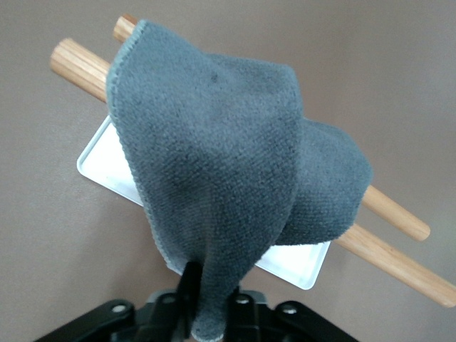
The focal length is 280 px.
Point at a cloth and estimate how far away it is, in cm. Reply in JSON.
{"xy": [214, 164], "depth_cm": 9.4}
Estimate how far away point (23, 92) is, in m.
0.211
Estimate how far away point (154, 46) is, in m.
0.100
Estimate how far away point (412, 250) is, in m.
0.323
